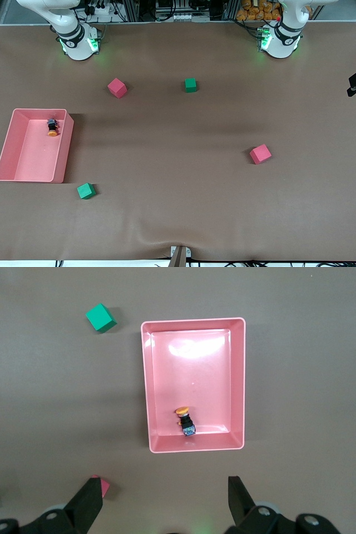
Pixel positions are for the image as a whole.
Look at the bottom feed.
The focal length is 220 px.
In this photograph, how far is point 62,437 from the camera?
0.65 metres

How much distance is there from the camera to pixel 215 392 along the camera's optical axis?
2.048 ft

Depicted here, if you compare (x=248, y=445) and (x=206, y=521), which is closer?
(x=248, y=445)

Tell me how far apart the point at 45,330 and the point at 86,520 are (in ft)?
2.04

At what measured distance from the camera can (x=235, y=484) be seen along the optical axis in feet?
0.44

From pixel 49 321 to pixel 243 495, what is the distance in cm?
66.6

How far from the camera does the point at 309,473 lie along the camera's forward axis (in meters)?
0.67

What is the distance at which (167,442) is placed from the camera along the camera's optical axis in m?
0.60

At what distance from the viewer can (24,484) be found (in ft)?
2.22

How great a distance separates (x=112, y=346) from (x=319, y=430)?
0.66m

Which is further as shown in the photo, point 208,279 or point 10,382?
point 10,382

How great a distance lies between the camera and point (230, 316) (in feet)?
1.92

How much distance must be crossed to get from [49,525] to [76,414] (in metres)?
0.59

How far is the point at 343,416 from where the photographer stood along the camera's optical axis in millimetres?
638

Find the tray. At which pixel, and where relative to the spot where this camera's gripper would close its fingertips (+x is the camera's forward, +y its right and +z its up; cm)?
(146, 378), offset (36.9, -7.0, 11.6)

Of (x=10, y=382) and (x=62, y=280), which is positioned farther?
(x=10, y=382)

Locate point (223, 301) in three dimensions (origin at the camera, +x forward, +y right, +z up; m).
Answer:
(0.577, 0.120, 0.270)

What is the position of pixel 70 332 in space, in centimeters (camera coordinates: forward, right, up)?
(59.0, -30.3, 19.2)
